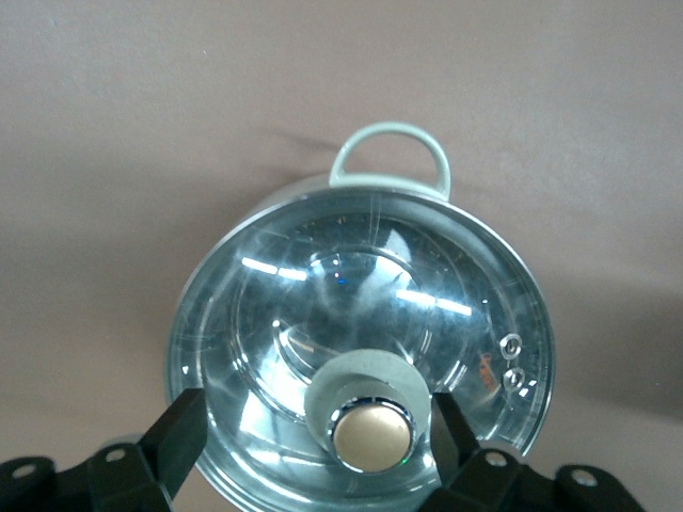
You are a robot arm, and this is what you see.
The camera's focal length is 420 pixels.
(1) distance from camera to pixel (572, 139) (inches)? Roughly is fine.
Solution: 14 inches
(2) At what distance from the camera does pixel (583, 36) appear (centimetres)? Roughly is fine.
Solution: 34 centimetres
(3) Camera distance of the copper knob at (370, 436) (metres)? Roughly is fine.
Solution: 0.20 metres
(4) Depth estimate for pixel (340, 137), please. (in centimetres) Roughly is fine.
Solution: 35 centimetres
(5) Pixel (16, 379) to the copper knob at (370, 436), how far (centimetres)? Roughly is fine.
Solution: 38 centimetres
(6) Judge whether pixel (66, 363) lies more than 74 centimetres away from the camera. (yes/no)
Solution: no
